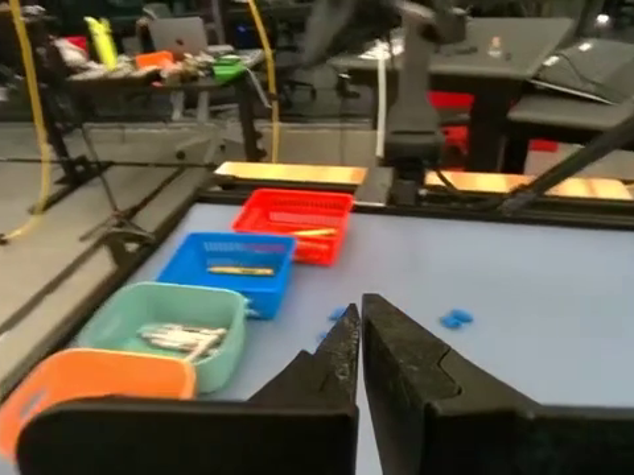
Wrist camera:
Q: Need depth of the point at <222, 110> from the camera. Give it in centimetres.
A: 284.4cm
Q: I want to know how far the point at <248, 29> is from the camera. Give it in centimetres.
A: 321.5cm
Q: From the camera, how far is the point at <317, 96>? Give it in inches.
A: 140.2in
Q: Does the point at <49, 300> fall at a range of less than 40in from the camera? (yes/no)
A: no
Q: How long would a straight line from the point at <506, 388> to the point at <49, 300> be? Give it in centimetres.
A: 218.4cm
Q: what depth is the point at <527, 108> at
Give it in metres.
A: 0.871m
